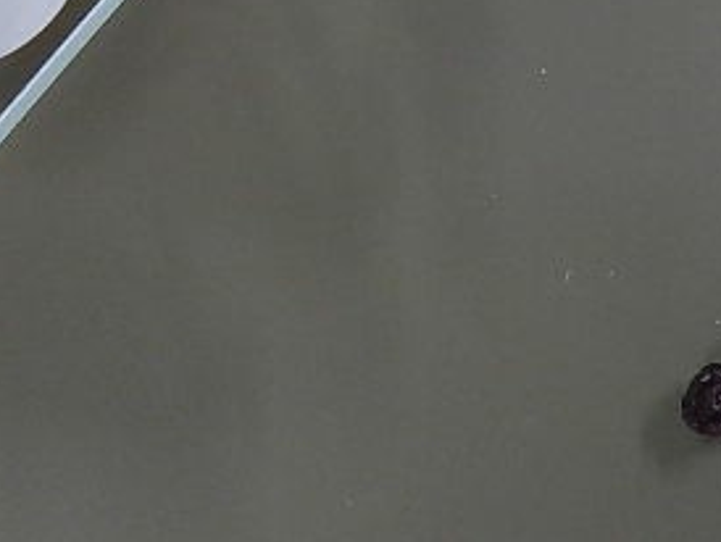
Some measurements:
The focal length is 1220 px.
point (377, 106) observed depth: 42.9 cm.
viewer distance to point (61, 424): 42.6 cm.
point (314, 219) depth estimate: 42.8 cm.
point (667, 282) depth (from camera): 42.4 cm.
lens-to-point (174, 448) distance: 42.4 cm.
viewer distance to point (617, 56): 42.9 cm.
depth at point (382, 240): 42.7 cm.
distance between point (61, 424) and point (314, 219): 10.7 cm.
